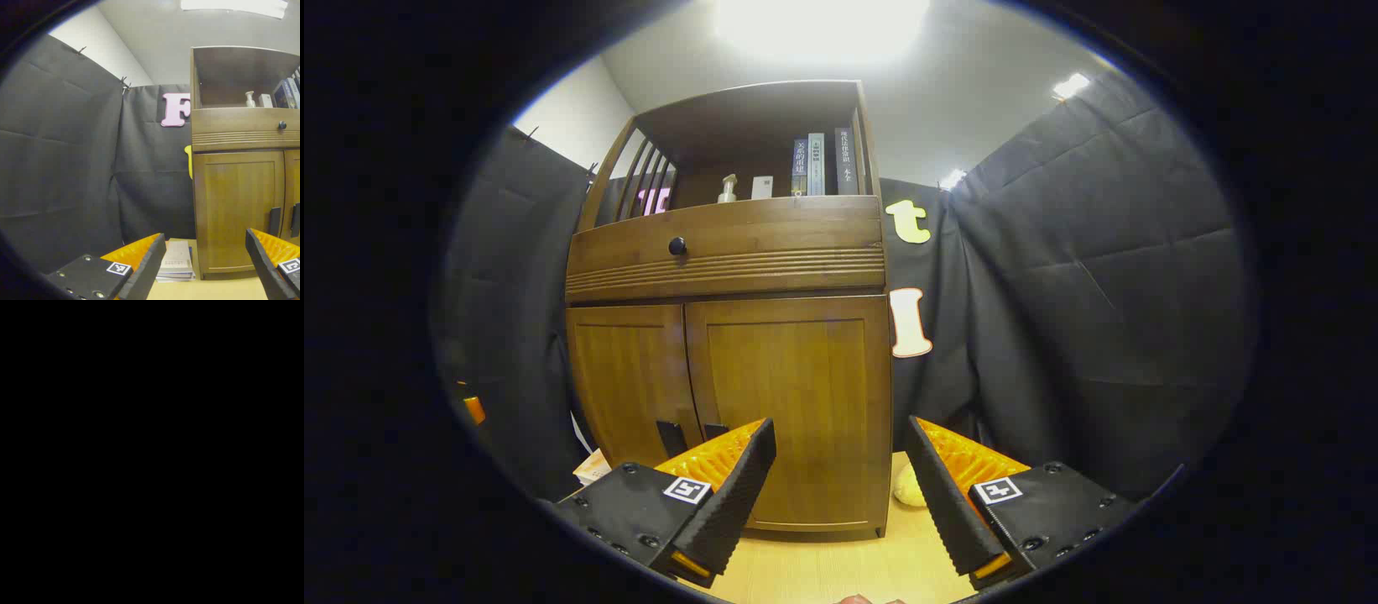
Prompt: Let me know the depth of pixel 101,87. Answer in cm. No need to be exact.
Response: 114 centimetres

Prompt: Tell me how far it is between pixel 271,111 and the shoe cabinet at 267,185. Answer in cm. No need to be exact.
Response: 33 centimetres

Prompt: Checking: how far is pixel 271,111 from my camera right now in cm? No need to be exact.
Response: 42 centimetres

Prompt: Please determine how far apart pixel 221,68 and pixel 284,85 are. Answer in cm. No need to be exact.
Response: 43 centimetres

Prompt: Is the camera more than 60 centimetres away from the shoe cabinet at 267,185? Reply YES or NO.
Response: NO

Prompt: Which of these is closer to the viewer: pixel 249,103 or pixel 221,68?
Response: pixel 249,103

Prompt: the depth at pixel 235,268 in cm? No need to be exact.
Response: 36 centimetres

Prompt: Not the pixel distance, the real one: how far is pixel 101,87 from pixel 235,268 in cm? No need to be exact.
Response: 160 centimetres

